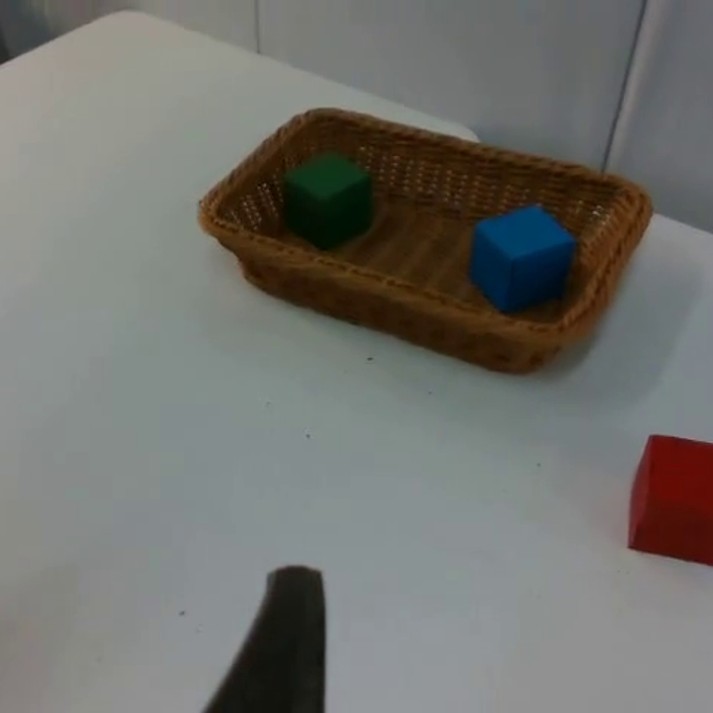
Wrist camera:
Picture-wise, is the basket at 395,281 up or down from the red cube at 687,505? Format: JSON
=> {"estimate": "up"}
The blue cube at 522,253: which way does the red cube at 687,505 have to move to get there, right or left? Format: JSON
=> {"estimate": "left"}
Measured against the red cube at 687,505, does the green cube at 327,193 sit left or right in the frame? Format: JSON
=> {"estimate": "left"}
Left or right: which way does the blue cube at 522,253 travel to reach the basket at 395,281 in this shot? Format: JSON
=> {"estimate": "left"}
